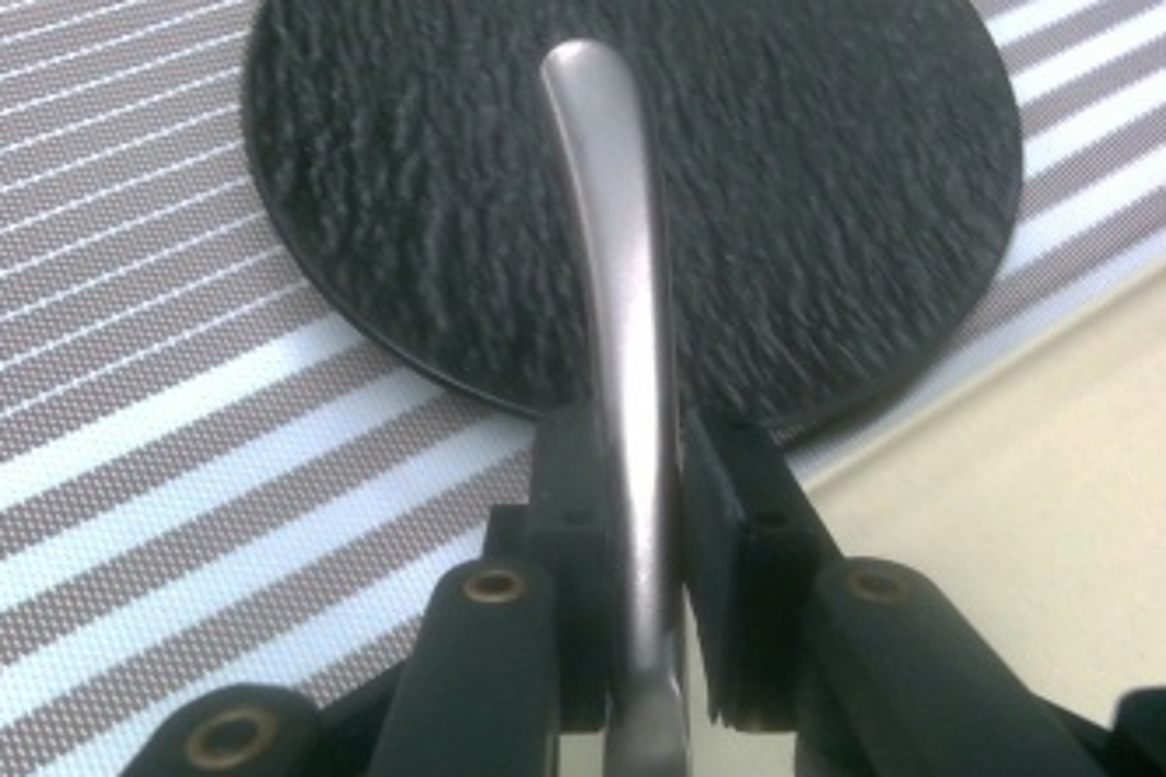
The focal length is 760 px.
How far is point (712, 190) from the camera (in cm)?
20.9
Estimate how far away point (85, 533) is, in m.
0.170
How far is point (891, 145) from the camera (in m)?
0.215
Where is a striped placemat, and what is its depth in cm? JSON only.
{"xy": [159, 491], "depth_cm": 17.5}
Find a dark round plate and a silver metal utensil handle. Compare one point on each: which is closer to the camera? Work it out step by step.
Dark round plate: pixel (831, 103), depth: about 22.1 cm
Silver metal utensil handle: pixel (590, 82), depth: about 11.6 cm
Compare the depths: 11.6 < 22.1
Closer to the camera: silver metal utensil handle
